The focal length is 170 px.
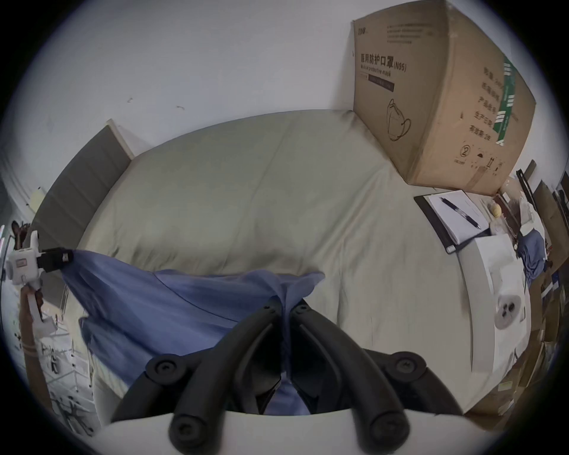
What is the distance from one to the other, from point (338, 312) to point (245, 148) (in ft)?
1.78

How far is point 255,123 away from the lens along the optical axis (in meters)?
0.66

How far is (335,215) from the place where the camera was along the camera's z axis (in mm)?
327

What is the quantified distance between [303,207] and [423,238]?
10.56 inches

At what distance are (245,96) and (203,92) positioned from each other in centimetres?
23.3

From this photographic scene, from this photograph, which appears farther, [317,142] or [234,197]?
[317,142]

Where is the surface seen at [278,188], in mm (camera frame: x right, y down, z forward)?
(-13, -91, 387)

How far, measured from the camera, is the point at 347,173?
0.40m

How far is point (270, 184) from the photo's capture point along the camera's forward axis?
1.312 ft

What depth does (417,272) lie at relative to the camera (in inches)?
9.38

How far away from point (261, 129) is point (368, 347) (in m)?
0.75

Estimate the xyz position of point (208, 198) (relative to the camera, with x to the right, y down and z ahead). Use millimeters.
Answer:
(-195, -77, 403)

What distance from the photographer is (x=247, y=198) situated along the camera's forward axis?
1.256ft

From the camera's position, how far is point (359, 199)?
0.34m

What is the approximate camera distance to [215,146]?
1.903 ft

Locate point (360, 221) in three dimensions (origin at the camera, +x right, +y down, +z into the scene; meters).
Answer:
(0.149, -0.012, 0.311)

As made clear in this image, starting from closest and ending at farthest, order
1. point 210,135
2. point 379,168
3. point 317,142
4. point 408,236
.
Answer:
1. point 408,236
2. point 379,168
3. point 317,142
4. point 210,135

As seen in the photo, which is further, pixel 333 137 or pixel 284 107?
pixel 284 107

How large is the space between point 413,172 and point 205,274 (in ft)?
1.75

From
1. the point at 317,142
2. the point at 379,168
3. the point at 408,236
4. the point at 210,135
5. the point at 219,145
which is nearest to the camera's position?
the point at 408,236

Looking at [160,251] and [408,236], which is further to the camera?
[160,251]

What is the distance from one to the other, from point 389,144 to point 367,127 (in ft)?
0.68

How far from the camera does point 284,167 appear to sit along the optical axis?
0.43 meters
